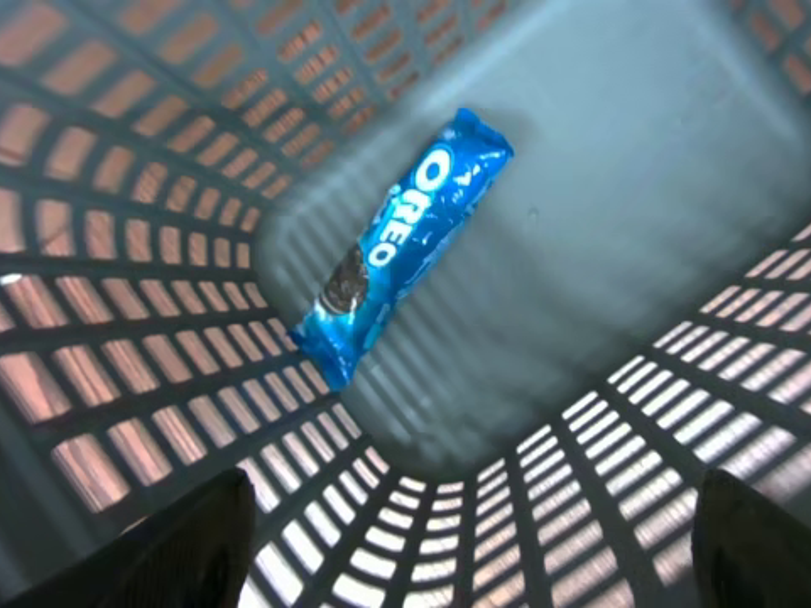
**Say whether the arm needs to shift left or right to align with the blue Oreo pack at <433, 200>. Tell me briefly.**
For alignment with the blue Oreo pack at <433, 200>, the direction of travel is left.

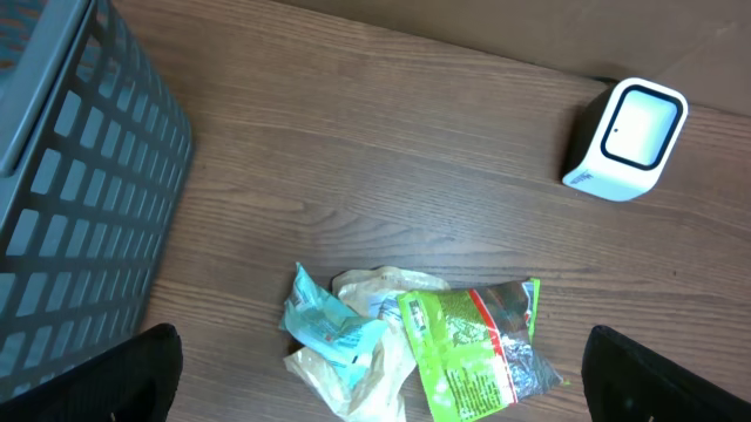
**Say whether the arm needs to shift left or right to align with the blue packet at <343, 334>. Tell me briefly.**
For alignment with the blue packet at <343, 334>, the direction of travel is left.

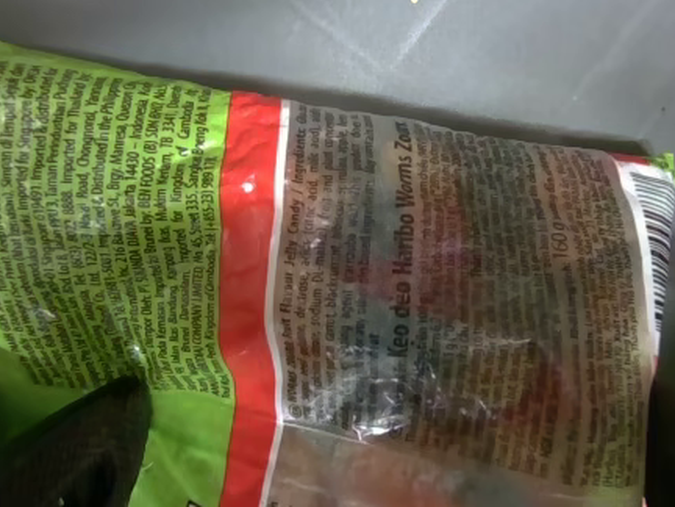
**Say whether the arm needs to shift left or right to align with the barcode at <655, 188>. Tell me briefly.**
For alignment with the barcode at <655, 188>, the direction of travel is right.

